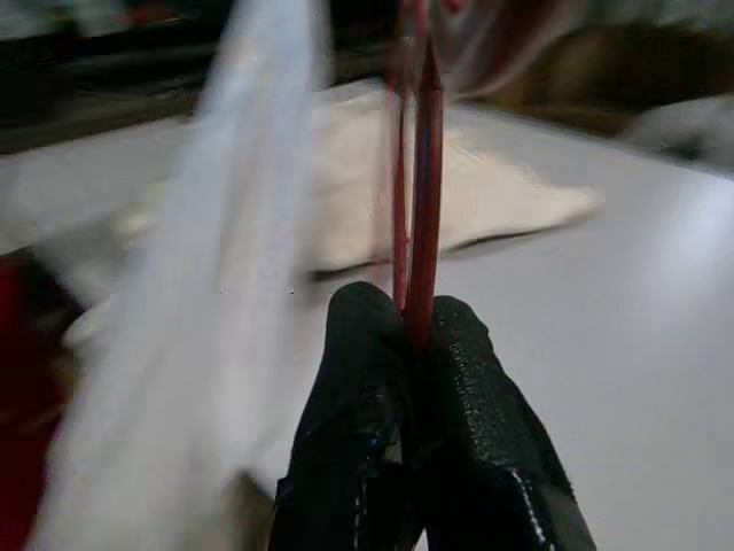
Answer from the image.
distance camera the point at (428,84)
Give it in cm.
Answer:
Approx. 7.0 centimeters
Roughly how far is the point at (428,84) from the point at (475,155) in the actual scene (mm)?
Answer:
Approx. 472 millimeters
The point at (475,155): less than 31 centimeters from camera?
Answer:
No
